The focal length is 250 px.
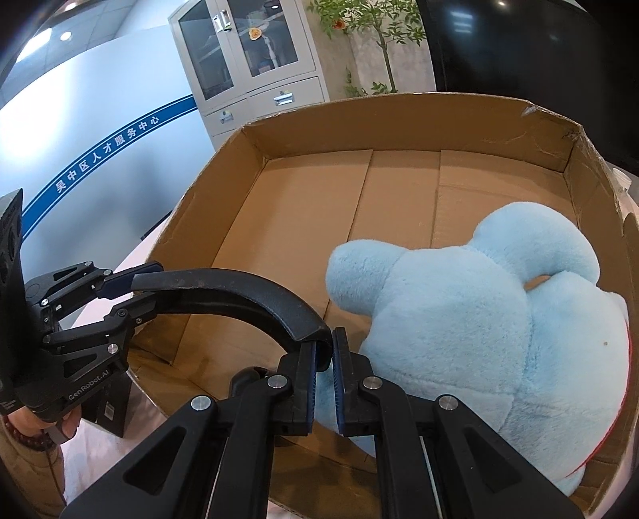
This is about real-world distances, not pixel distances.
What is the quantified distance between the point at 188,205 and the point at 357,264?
0.712 feet

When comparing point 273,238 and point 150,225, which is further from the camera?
point 150,225

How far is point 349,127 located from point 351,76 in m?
0.93

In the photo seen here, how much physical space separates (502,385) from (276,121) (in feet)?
1.08

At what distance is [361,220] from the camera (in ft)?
0.77

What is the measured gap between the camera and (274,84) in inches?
30.40

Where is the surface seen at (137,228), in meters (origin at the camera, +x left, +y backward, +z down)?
(1.082, -1.139, -0.248)

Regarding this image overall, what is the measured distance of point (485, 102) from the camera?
6.01 inches

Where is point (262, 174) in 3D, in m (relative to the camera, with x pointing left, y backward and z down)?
(0.084, -0.325, -0.136)

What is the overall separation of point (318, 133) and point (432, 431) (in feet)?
1.00

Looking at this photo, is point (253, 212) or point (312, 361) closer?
point (312, 361)

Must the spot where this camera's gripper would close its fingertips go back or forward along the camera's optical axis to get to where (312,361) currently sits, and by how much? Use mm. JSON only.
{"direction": "back", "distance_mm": 34}

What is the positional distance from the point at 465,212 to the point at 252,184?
0.27 metres

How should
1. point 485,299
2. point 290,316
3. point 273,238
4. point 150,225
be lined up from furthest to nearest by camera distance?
point 150,225, point 273,238, point 290,316, point 485,299

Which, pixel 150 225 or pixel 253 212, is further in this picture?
pixel 150 225

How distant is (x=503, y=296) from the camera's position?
81mm

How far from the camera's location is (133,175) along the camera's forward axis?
957mm

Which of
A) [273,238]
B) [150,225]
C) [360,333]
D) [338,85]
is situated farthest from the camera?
[150,225]

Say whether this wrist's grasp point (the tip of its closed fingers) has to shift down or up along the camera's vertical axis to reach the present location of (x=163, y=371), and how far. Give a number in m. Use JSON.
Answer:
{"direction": "down", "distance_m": 0.061}

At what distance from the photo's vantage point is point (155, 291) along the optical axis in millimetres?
137

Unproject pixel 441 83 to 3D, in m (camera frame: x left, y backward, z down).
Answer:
(-0.456, -0.660, -0.714)

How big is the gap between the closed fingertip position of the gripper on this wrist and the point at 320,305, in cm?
8.4

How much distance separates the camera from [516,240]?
0.280ft

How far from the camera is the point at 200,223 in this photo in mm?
260

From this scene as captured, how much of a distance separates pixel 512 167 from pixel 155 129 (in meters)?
1.37

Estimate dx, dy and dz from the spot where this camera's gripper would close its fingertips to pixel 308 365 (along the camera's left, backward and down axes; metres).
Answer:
(0.006, 0.037, 0.001)

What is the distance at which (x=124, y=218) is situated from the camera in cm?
103.8
